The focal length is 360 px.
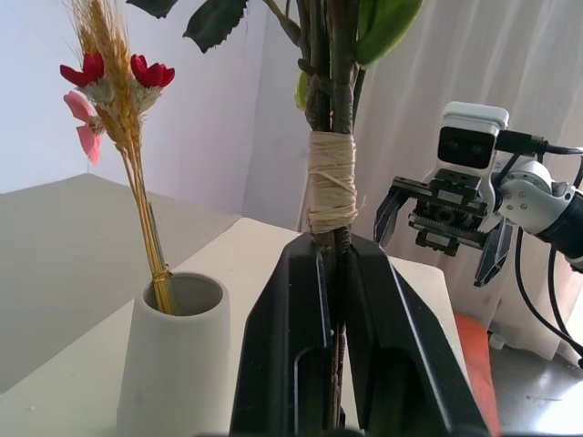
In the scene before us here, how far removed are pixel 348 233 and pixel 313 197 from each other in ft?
0.040

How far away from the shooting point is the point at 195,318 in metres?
0.206

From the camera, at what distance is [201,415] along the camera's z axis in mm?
229

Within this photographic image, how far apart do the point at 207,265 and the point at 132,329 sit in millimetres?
330

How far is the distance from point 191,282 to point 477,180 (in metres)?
0.225

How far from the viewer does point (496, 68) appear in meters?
1.160

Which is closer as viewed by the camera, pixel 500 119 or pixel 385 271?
pixel 385 271

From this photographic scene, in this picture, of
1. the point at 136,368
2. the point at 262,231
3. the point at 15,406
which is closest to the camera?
the point at 136,368

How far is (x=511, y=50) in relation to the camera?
1131 millimetres

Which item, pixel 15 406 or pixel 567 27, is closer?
pixel 15 406

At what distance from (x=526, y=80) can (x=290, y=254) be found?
1.386 m

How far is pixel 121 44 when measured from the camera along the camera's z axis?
0.208 metres

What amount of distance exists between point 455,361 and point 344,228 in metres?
0.037

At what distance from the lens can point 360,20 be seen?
7.9cm

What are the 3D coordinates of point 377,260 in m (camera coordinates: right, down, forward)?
(0.020, 0.009, 0.081)

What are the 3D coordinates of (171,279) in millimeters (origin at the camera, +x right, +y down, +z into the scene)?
(-79, 39, 237)

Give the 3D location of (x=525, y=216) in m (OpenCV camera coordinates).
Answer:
(0.210, -0.004, 0.316)

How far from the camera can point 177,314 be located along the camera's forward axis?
23.7 centimetres

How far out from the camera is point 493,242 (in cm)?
25.6

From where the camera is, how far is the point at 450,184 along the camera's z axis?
280mm

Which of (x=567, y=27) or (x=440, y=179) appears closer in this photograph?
(x=440, y=179)

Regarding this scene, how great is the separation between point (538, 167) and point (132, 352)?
36.0 centimetres

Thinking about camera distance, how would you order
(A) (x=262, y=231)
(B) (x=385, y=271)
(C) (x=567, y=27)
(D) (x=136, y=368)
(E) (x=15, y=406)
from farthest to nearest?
1. (C) (x=567, y=27)
2. (A) (x=262, y=231)
3. (E) (x=15, y=406)
4. (D) (x=136, y=368)
5. (B) (x=385, y=271)
